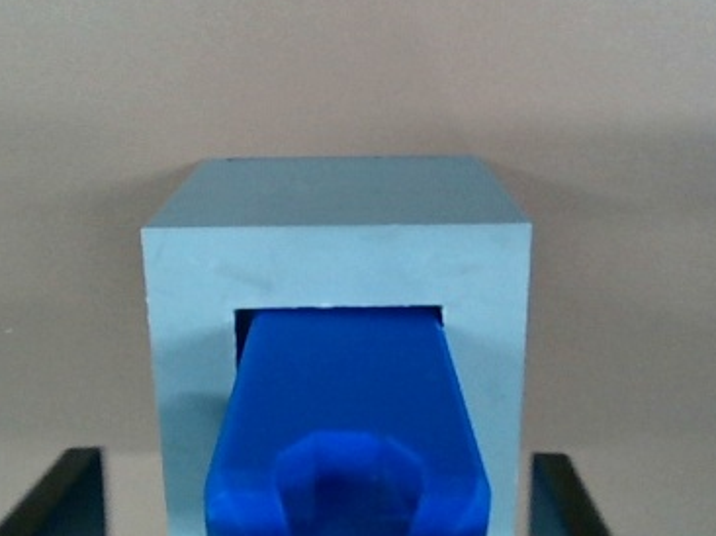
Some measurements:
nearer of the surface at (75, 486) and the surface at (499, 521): surface at (75, 486)
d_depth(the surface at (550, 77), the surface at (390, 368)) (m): 0.083
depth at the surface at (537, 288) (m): 0.264
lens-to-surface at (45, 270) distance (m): 0.258
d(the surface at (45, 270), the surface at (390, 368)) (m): 0.152
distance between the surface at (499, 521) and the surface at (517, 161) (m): 0.114
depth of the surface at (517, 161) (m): 0.249
